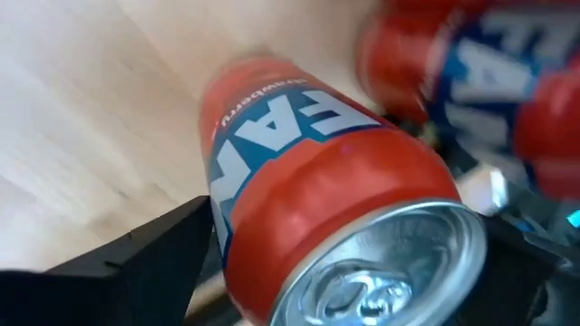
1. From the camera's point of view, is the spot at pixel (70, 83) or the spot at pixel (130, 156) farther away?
The spot at pixel (130, 156).
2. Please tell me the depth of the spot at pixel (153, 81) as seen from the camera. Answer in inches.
5.8 in.
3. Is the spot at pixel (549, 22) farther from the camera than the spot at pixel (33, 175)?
No.
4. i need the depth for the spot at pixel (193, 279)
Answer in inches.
3.7 in.
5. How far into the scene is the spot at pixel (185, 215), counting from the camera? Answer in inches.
3.5 in.
